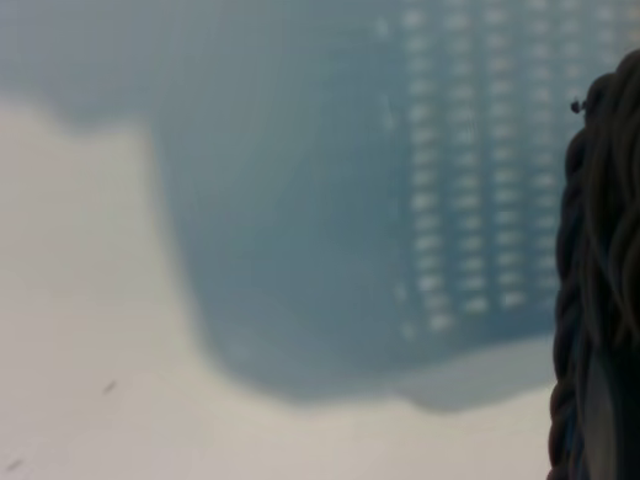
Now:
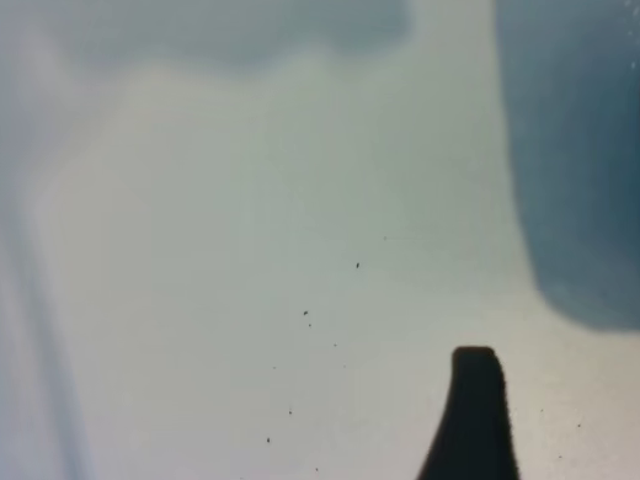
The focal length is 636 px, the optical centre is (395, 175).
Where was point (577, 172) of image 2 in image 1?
[492, 232]
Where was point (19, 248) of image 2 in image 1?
out of view
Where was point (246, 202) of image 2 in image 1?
[44, 234]
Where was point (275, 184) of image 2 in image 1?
[93, 211]
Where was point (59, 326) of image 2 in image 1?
out of view
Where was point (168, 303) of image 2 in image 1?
out of view
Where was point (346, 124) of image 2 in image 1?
[212, 139]
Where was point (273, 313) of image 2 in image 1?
[68, 394]
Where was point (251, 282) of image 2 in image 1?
[38, 350]
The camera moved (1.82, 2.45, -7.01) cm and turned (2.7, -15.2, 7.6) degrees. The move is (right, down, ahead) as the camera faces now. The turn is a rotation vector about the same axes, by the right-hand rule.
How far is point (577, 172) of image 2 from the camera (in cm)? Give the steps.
In image 1: (492, 232)
Lens distortion: small
Corrected for the turn = (492, 232) rotated by (-2.7, 15.2, -7.6) degrees = (687, 242)
Disparity in x = 687 - 577 = 110 px
Pixels from centre = 687 - 395 = 292 px
Depth = (focal length × move right - pixels from centre × move ahead) / disparity = (636 × 1.82 - 292 × (-7.01)) / 110 = (1157.52 - (-2046.92)) / 110 = 3204.44 / 110 = 29.1 cm
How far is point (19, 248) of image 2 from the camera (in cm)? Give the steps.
In image 1: out of view, so can't triangulate
Estimated depth ≈ 26.6 cm
